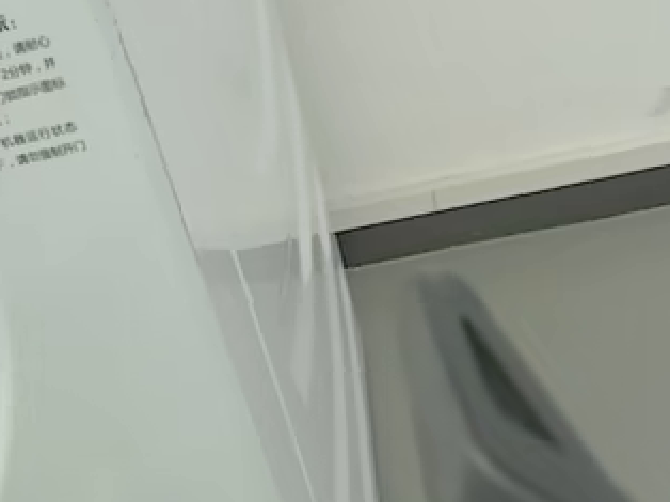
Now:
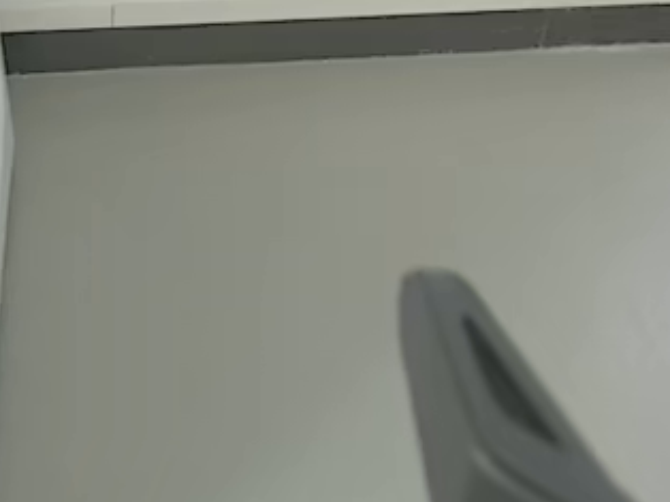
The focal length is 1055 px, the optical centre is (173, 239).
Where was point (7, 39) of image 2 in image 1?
[340, 238]
